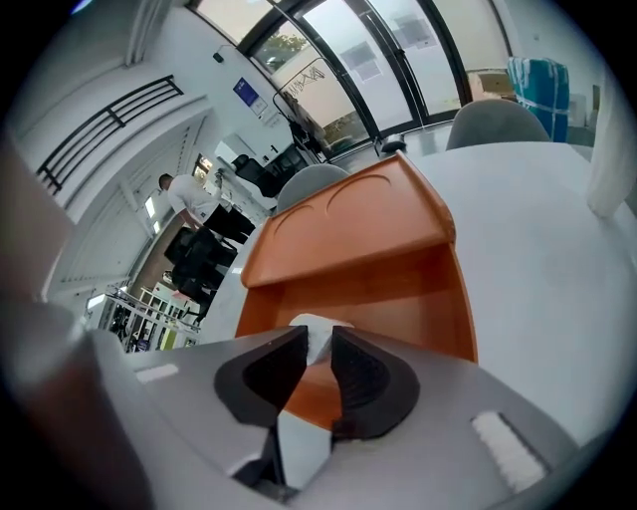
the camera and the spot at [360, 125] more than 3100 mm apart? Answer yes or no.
No
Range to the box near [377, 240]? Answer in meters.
0.114
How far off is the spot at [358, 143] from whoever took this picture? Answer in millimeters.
2115
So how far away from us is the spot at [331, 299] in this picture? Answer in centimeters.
17.2
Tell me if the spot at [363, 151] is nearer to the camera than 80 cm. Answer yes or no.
No
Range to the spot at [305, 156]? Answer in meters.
2.293
